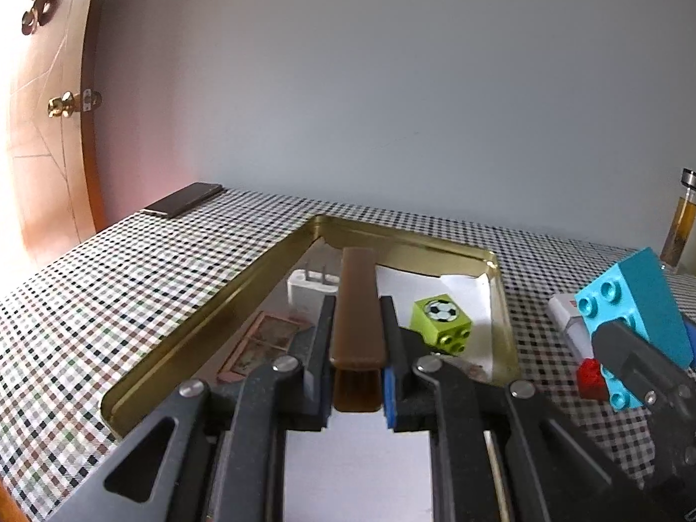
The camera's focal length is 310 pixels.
If you read the photo like a line of Hebrew text, does the gold tin tray at (x=195, y=341) come before or after the middle?
After.

Is a leftward move in the image the correct choice for getting from the brown comb to the phone?
Yes.

Which fits the blank to make this false, closer to or farther from: 'the phone is ___ the camera than the brown comb'?
Closer to.

Reading the scene right to left like a line of text, which comes first, the brown comb or the phone?
The brown comb.

If someone blew on the gold tin tray at (x=195, y=341) from the side facing the middle of the photo, which way would it drift in the image, right or left?
Left.

If each object's y is its pixel distance from the top edge of the image, which is farther from zero, the phone or the brown comb?
The brown comb.

